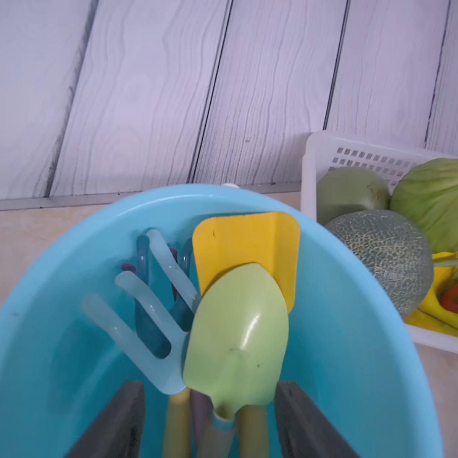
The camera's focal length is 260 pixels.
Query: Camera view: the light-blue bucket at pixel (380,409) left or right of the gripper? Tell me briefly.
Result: To reach the light-blue bucket at pixel (380,409), the hand has to go right.
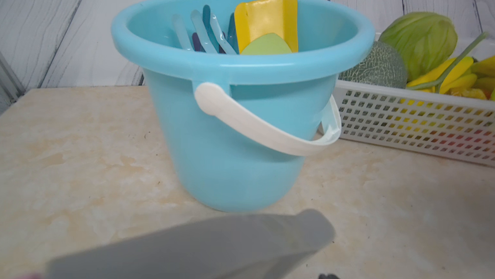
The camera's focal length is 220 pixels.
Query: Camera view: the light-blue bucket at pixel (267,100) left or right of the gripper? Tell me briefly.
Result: To reach the light-blue bucket at pixel (267,100), the hand has to go right.
